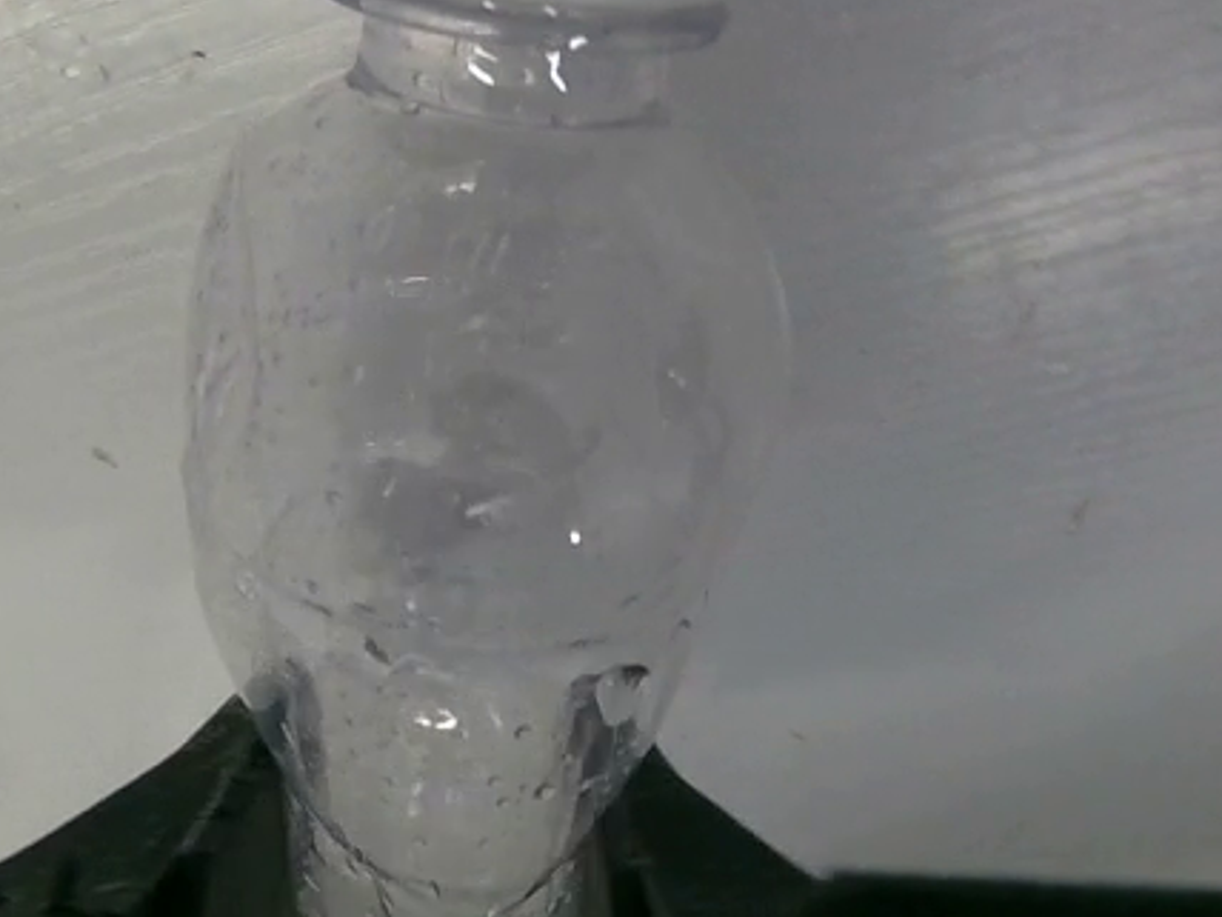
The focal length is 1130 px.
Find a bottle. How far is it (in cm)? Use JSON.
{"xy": [495, 332], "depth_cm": 13.7}
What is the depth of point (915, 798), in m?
0.199
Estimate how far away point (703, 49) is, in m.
0.129
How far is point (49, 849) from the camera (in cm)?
8.7
